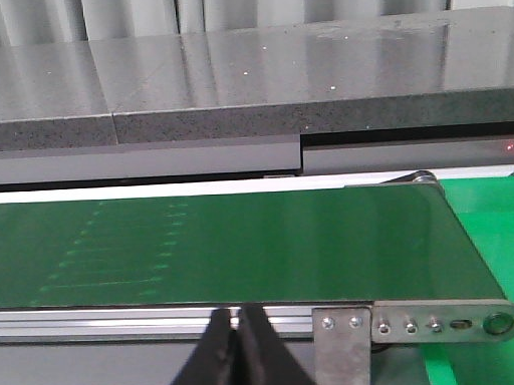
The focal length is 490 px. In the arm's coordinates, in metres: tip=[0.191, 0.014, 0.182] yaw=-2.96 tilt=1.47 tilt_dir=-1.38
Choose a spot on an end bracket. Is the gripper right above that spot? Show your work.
End bracket: at (343, 349)
Where the gripper would land: below the image
Error right in the image ≈ 0.052 m
Error up in the image ≈ 0.142 m
Image right, in the arm's axes = (cos(yaw), sin(yaw)) = (cos(-2.96), sin(-2.96)) = (-0.984, -0.181)
Image up, in the arm's axes = (-sin(yaw), cos(yaw)) = (0.181, -0.984)
Move = error right × image right + error up × image up = 0.052 × (-0.984, -0.181) + 0.142 × (0.181, -0.984) = (-0.025, -0.149) m
Target = tip + move = (0.191, 0.014) + (-0.025, -0.149) = (0.166, -0.135) m
Distance to move = √((-0.025)² + (-0.149)²) = 0.151 m
Lined up (within 0.02 m)? 0.151 ≥ 0.02, so no
